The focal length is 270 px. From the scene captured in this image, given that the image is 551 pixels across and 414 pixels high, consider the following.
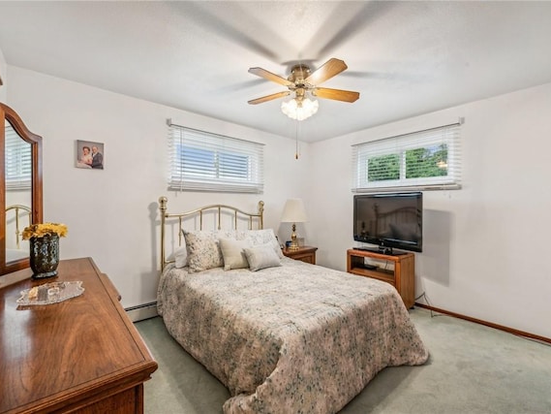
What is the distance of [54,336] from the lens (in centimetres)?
90

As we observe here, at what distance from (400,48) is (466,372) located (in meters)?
2.46

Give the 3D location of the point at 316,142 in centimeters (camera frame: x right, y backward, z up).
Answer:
(71, -457, 112)

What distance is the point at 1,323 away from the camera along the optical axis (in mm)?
978

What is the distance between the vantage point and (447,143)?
3.09 m

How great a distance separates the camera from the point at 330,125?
370cm

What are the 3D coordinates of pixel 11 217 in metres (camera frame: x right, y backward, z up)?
(-1.57, -1.60, -0.06)

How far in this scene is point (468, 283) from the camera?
9.53 ft

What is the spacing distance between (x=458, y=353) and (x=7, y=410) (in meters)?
2.85

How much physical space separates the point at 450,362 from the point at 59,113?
4010 mm

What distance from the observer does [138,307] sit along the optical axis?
114 inches

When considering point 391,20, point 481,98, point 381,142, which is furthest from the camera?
point 381,142

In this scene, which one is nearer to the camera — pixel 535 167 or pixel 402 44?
pixel 402 44

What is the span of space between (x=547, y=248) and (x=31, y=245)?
13.3 feet

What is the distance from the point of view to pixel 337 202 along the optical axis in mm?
4201

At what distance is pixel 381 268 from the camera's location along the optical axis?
11.5 ft

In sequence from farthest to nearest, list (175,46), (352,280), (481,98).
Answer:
(481,98), (352,280), (175,46)

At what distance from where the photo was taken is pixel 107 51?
201 centimetres

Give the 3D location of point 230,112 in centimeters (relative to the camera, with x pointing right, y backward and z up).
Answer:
(-54, -326, 115)

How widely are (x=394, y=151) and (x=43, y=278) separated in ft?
12.3

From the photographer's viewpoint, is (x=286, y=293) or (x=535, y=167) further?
(x=535, y=167)

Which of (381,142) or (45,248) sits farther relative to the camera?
(381,142)

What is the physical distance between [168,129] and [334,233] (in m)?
2.79
